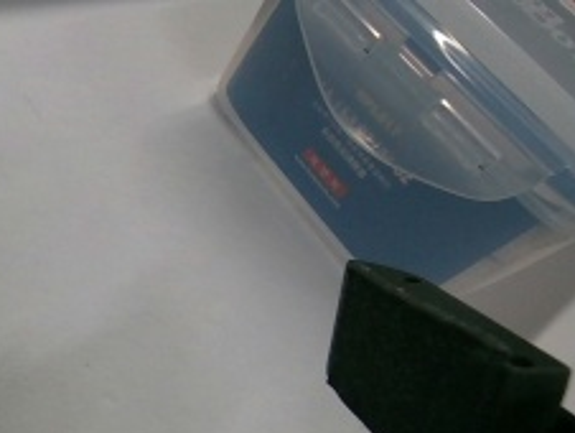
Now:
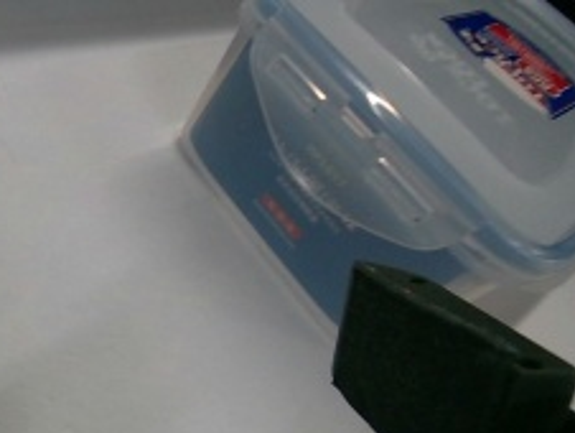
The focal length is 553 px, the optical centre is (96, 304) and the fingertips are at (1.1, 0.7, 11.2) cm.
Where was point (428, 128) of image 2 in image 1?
[499, 67]
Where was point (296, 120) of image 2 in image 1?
[346, 63]
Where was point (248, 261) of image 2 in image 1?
[287, 223]
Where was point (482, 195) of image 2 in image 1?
[561, 137]
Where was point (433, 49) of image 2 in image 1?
out of view
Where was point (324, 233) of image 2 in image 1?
[373, 188]
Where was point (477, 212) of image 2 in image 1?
[553, 156]
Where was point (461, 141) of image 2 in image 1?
[535, 80]
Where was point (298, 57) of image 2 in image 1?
out of view
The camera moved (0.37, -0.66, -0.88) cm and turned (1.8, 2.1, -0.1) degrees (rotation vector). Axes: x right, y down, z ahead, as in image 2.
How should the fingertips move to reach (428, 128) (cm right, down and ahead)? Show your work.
Match in image 1: (499, 67)
Lens distortion: small
Corrected for the turn = (499, 67) rotated by (-1.8, -2.1, 0.1) degrees = (464, 94)
Disparity in x = 464 - 428 = 36 px
Pixels from centre = 464 - 96 = 368 px
Depth = (focal length * move right - pixels from centre * move ahead) / disparity = (553 * 0.37 - 368 * (-0.88)) / 36 = (204.61 - (-323.84)) / 36 = 528.45 / 36 = 14.7 cm
Right of the camera = (x - centre x) * depth / focal length = (428 - 96) * 14.7 / 553 = 8.8 cm
Down from the camera = (y - centre y) * depth / focal length = (128 - 304) * 14.7 / 553 = -4.7 cm
From the fingertips = (right, down, depth) - fingertips = (8.8, -4.7, 14.7) - (1.1, 0.7, 11.2) = (7.7, -5.4, 3.5) cm
Would closing now pinch that exact spot? no
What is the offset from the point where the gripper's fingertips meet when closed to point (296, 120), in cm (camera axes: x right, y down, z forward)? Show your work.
Match in image 1: (346, 63)
Lens distortion: small
Corrected for the turn = (346, 63) rotated by (-1.8, -2.1, 0.1) degrees = (319, 87)
Disparity in y = 87 - 120 = -33 px
Pixels from centre = 87 - 304 = -217 px
Depth = (focal length * move down - pixels from centre * move ahead) / disparity = (553 * (-0.66) - (-217) * (-0.88)) / (-33) = (-364.98 - 190.96) / (-33) = -555.94 / (-33) = 16.8 cm
Right of the camera = (x - centre x) * depth / focal length = (296 - 96) * 16.8 / 553 = 6.1 cm
Down from the camera = (y - centre y) * depth / focal length = (120 - 304) * 16.8 / 553 = -5.6 cm
From the fingertips = (right, down, depth) - fingertips = (6.1, -5.6, 16.8) - (1.1, 0.7, 11.2) = (5.0, -6.3, 5.6) cm
Would closing now pinch that exact spot? no
